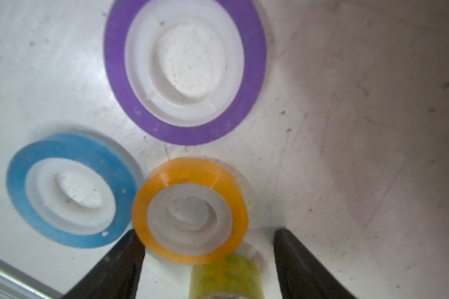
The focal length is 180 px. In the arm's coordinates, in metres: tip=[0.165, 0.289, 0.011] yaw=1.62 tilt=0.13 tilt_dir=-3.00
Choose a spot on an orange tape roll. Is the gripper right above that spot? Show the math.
Orange tape roll: at (189, 211)
Where the gripper would land: (214, 240)
Gap right in the image ≈ -0.013 m
Gap up in the image ≈ 0.014 m
Image right, in the arm's axes = (cos(yaw), sin(yaw)) = (cos(1.62), sin(1.62)) = (-0.049, 0.999)
Image up, in the arm's axes = (-sin(yaw), cos(yaw)) = (-0.999, -0.049)
Move = gap right × image right + gap up × image up = -0.013 × (-0.049, 0.999) + 0.014 × (-0.999, -0.049) = (-0.013, -0.014) m
Goal = tip + move = (0.165, 0.289) + (-0.013, -0.014) = (0.152, 0.275) m
Distance to move = √((-0.013)² + (-0.014)²) = 0.019 m
Lined up (within 0.02 m)? 0.019 < 0.02, so yes
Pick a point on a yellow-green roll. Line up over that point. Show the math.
Yellow-green roll: at (225, 276)
Where the gripper would land: (214, 240)
Gap right in the image ≈ 0.005 m
Gap up in the image ≈ -0.011 m
Image right, in the arm's axes = (cos(yaw), sin(yaw)) = (cos(1.62), sin(1.62)) = (-0.049, 0.999)
Image up, in the arm's axes = (-sin(yaw), cos(yaw)) = (-0.999, -0.049)
Move = gap right × image right + gap up × image up = 0.005 × (-0.049, 0.999) + (-0.011) × (-0.999, -0.049) = (0.011, 0.006) m
Goal = tip + move = (0.165, 0.289) + (0.011, 0.006) = (0.176, 0.295) m
Distance to move = √(0.011² + 0.006²) = 0.013 m
Lined up to begin with (within 0.02 m)? 0.013 < 0.02, so yes
